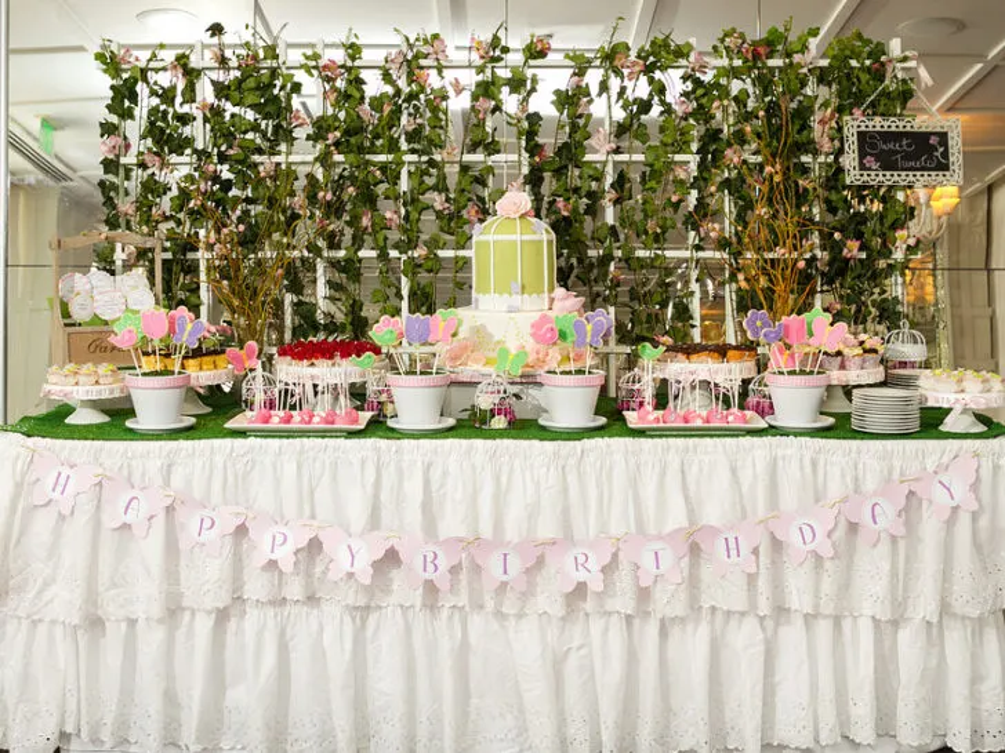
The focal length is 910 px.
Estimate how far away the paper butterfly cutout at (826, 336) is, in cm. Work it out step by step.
Edge pixels: (812, 333), (848, 333)
Physical span ~ 10.9 cm
Span in the image = 848 - 812 = 36 px
Distance = focal length * physical span / span in the image = 910 * 10.9 / 36 = 275.5 cm
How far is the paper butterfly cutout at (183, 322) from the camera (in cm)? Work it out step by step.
Edge pixels: (182, 306), (182, 335)
Physical span ~ 8.7 cm
Span in the image = 335 - 306 = 29 px
Distance = focal length * physical span / span in the image = 910 * 8.7 / 29 = 273.0 cm
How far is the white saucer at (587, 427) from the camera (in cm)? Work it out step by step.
Edge pixels: (537, 423), (606, 424)
Physical span ~ 20.2 cm
Span in the image = sqrt((606 - 537)**2 + (424 - 423)**2) = 69 px
Distance = focal length * physical span / span in the image = 910 * 20.2 / 69 = 266.4 cm
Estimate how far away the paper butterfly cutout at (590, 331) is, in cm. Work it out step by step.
Edge pixels: (574, 332), (607, 332)
Physical span ~ 9.6 cm
Span in the image = 607 - 574 = 33 px
Distance = focal length * physical span / span in the image = 910 * 9.6 / 33 = 264.7 cm
